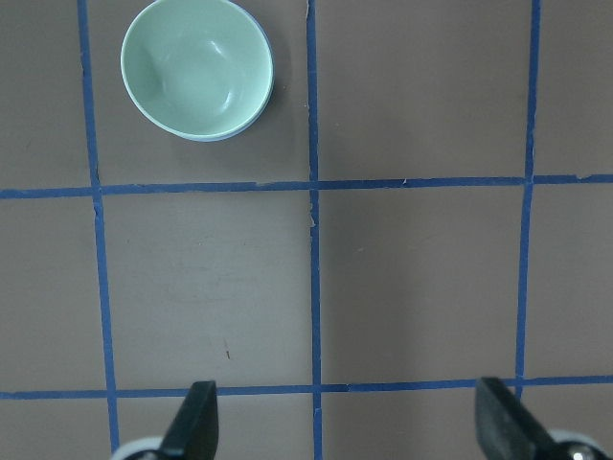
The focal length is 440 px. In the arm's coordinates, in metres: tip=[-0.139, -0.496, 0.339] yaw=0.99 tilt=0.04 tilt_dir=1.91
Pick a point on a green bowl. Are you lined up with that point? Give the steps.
Green bowl: pixel (196, 57)
Spot straight below the gripper: (314, 258)
Gap right in the picture ≈ -0.118 m
Gap up in the picture ≈ 0.218 m
Picture right, in the arm's axes = (cos(yaw), sin(yaw)) = (cos(0.99), sin(0.99)) = (0.549, 0.836)
Picture up, in the arm's axes = (-sin(yaw), cos(yaw)) = (-0.836, 0.549)
Move = gap right · picture right + gap up · picture up = -0.118 · (0.549, 0.836) + 0.218 · (-0.836, 0.549) = (-0.247, 0.021) m
New position = tip + move = (-0.139, -0.496) + (-0.247, 0.021) = (-0.386, -0.475) m
Distance to move = √((-0.247)² + 0.021²) = 0.248 m
Lined up (within 0.02 m)? 0.248 ≥ 0.02, so no
